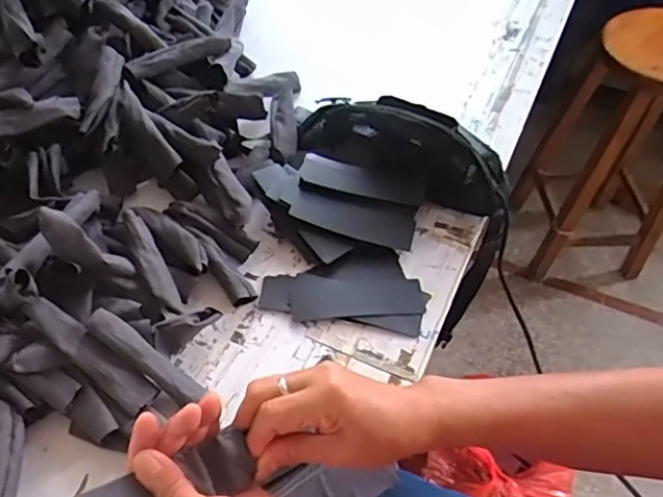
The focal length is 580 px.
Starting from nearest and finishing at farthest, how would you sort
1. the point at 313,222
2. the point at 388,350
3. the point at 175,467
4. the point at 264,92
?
the point at 175,467 → the point at 388,350 → the point at 313,222 → the point at 264,92

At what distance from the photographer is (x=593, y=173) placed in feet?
4.72

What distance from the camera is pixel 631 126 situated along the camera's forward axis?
4.395ft

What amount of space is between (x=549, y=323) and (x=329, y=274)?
1.03 metres

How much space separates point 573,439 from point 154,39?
0.72 metres

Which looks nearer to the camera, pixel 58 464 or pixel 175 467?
pixel 175 467

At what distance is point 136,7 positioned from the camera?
90.5cm

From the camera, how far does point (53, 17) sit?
76.9 centimetres

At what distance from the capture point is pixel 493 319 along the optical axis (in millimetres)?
1568

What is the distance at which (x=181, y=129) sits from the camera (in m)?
0.73

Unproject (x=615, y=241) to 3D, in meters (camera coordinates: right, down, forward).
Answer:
(0.716, -0.015, 1.571)

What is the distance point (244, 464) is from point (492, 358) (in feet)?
4.03

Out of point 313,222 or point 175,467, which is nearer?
point 175,467

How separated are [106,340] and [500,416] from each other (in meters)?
0.37

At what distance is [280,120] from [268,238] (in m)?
0.18

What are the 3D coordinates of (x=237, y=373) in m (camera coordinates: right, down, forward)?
(-0.100, 0.132, 0.603)

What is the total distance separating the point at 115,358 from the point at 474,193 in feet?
1.52

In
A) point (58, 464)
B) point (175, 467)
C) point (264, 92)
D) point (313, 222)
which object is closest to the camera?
point (175, 467)

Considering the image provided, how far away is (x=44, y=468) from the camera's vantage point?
0.53 metres

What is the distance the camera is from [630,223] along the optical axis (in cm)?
183.7

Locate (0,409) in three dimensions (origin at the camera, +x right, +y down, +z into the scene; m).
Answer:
(-0.317, 0.155, 0.523)

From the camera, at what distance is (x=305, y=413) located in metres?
0.36

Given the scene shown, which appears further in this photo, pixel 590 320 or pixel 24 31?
pixel 590 320
